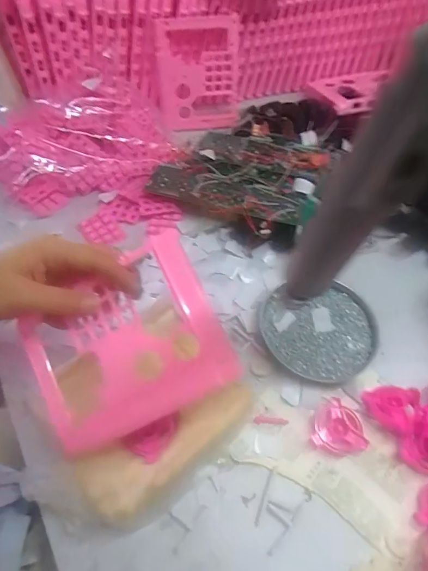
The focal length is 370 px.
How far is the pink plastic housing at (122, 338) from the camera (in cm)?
30.5
